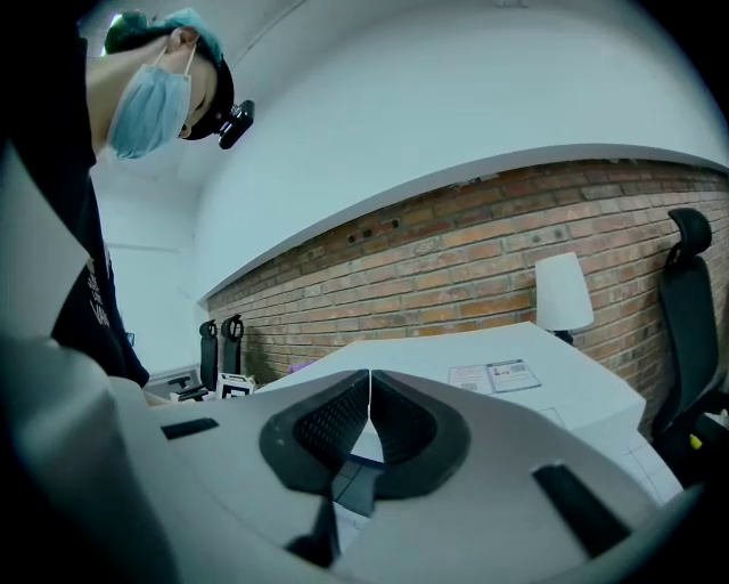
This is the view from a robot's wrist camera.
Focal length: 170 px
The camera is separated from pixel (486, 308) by 0.48 m.
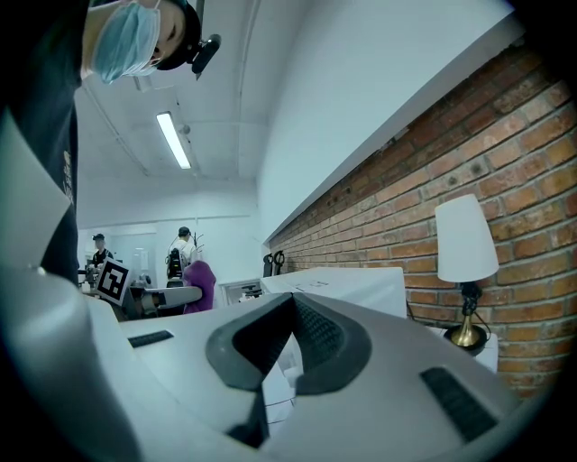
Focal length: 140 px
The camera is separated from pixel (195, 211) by 2.68 m.
